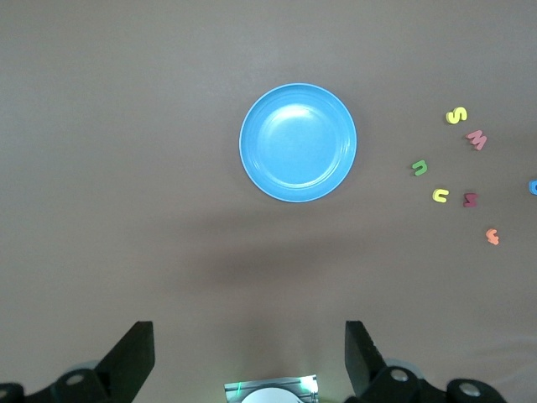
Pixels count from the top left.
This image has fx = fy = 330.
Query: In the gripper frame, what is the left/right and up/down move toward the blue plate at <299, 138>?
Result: 5.8 cm right, 14.1 cm up
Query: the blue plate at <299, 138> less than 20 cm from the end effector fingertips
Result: no
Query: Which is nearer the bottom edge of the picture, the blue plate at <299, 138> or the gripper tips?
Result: the gripper tips
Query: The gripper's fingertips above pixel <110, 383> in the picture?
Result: yes
